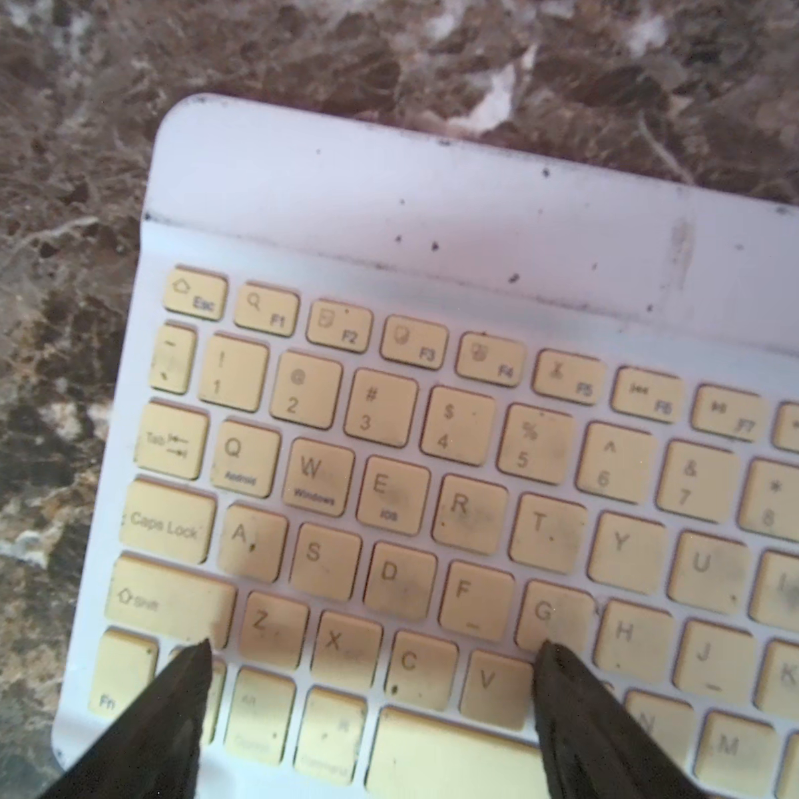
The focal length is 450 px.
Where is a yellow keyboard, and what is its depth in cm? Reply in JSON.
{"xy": [421, 475], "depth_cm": 9.7}
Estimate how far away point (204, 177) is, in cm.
10.2
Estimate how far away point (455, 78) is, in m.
0.101
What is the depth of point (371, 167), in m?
0.100
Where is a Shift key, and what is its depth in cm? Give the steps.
Location: (172, 603)
Endpoints: (109, 586), (230, 619)
Apparent size = sqrt((230 - 109)^2 + (619 - 586)^2) = 125 px
True size ≈ 2.9 cm
Depth = focal length * true size / apparent size = 450 * 2.9 / 125 = 10.4 cm
